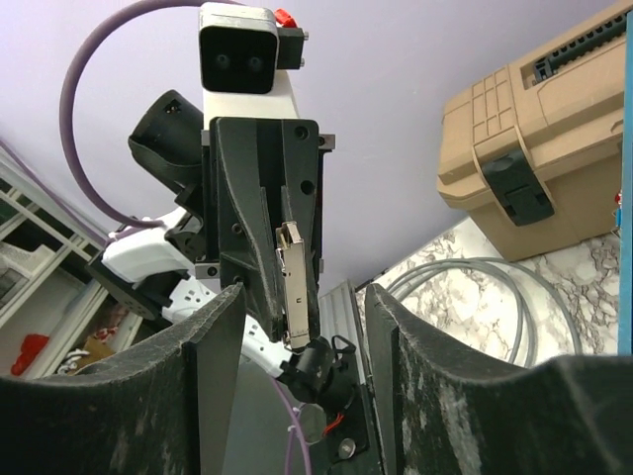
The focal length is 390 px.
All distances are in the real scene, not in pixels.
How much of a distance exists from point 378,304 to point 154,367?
0.065 m

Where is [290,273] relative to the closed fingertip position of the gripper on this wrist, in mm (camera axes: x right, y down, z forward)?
(-6, -6, 6)

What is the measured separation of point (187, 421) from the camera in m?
0.081

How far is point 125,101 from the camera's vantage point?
66.6 centimetres

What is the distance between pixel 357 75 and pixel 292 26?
17.94 inches

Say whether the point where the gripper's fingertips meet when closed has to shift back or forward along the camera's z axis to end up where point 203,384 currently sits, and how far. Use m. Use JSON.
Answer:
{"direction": "back", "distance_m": 0.058}

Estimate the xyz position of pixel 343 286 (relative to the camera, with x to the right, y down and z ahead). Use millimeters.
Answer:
(55, 104, 879)

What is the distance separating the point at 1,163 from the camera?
0.692m

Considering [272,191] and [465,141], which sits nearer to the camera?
[272,191]

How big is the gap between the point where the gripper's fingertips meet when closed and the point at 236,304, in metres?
0.030

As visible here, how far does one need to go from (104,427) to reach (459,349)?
67mm

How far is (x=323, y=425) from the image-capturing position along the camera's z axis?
24.79 inches

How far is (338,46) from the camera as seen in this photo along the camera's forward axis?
0.634 metres

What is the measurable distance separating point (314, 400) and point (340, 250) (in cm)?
34.1

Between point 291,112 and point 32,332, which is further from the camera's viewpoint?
point 32,332

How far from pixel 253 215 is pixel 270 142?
2.02 inches

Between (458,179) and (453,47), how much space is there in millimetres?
270

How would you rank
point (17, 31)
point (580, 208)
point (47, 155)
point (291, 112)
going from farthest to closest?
1. point (47, 155)
2. point (17, 31)
3. point (580, 208)
4. point (291, 112)

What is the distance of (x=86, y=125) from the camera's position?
686 mm

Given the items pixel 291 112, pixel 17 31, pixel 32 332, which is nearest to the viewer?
pixel 291 112

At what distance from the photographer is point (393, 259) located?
851 mm

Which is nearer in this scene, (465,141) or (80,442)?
(80,442)

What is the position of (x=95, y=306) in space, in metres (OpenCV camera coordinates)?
(-1.416, 0.417, 2.428)

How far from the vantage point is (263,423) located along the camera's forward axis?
743mm

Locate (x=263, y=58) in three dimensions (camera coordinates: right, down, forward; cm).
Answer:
(-3.2, -10.2, 21.7)

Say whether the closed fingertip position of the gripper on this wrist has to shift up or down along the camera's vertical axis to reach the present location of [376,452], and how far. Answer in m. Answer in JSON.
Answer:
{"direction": "down", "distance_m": 0.277}

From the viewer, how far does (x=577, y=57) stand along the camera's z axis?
501 millimetres
